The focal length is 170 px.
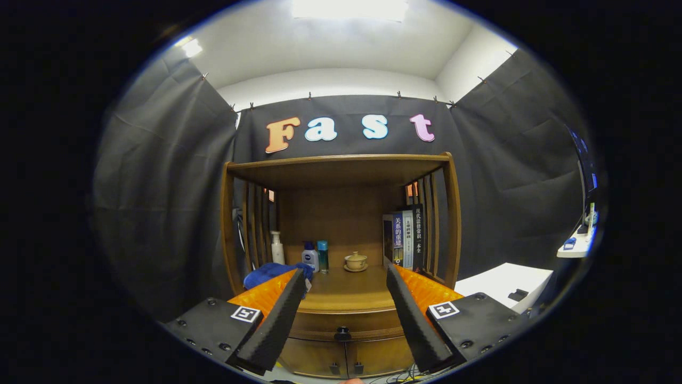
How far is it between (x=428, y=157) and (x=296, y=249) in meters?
0.617

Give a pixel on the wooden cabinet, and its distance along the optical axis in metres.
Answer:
(341, 214), 0.703 metres

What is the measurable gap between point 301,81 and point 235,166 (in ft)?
6.025

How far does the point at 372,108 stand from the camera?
1.280 meters

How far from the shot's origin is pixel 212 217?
872 millimetres

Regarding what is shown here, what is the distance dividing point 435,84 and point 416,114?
1.223m

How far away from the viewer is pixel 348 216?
702mm

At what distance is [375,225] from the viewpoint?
698 mm

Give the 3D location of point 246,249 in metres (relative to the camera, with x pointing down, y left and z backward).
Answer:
(0.169, 0.286, -0.428)

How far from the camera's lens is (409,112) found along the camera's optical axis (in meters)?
1.285

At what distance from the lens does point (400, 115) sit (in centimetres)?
127.2

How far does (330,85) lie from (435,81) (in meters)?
1.620

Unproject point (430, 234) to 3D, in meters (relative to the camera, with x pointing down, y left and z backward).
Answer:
(0.126, -0.263, -0.489)

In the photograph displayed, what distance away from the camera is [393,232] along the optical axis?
51.9 centimetres

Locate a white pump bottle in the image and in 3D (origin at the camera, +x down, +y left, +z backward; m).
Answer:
[276,248], at (0.206, 0.252, -0.581)

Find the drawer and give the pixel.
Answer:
(341,322)

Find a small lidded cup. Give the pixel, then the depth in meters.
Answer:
[355, 261], 0.586 meters

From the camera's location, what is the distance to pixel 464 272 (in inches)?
40.39

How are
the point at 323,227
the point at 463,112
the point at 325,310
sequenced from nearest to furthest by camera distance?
the point at 325,310, the point at 323,227, the point at 463,112

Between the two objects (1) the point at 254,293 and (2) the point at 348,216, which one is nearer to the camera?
(1) the point at 254,293

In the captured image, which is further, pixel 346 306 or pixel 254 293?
pixel 346 306

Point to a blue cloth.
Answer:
(269,272)
